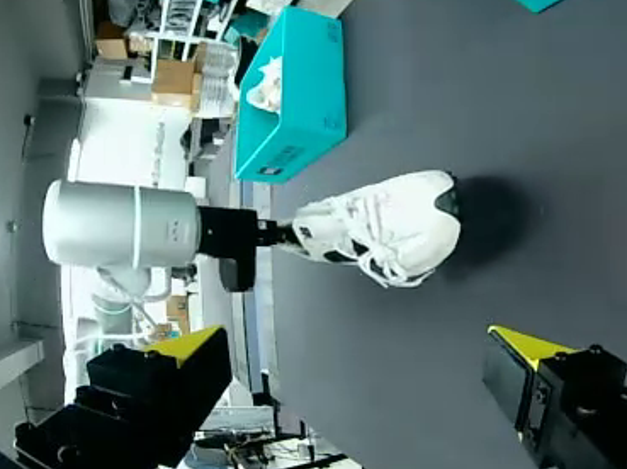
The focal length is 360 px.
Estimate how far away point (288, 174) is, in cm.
89.9
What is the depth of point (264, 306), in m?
1.10
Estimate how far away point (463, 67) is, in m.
0.44
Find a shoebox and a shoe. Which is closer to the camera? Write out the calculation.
Shoebox: pixel (284, 141), depth ≈ 69.2 cm
Shoe: pixel (393, 226), depth ≈ 33.9 cm
Depths: 33.9 < 69.2
Closer: shoe
